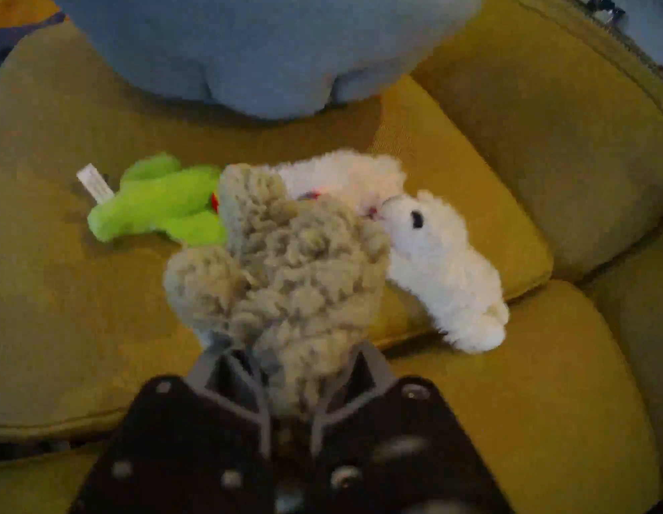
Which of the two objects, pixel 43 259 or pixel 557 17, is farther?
pixel 557 17

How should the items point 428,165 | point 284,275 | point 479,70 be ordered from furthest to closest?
1. point 479,70
2. point 428,165
3. point 284,275

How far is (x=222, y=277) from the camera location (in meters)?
0.087

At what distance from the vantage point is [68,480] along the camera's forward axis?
0.155 m

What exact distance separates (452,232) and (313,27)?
0.180m

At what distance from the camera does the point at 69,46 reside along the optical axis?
0.316m

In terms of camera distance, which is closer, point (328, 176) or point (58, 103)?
point (328, 176)

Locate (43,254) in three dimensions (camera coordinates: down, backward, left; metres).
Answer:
(0.001, -0.197, 0.208)

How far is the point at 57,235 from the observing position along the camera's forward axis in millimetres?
205

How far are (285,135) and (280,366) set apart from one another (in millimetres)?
298

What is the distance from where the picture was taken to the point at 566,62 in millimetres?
430

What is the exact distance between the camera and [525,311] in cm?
34.5

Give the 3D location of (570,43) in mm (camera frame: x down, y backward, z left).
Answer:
(-322, -434, -382)

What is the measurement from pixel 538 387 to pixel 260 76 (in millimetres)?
357

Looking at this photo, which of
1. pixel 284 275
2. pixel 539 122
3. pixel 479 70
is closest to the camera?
pixel 284 275

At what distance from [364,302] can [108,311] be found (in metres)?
0.197

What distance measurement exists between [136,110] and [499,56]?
54.0cm

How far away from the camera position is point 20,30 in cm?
115.7

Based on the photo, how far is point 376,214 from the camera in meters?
0.267

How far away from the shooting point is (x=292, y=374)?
0.084 meters

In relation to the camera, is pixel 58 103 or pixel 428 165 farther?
pixel 428 165

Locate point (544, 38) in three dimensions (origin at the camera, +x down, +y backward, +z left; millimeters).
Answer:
(-339, -452, -348)

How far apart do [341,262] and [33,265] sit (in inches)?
9.35
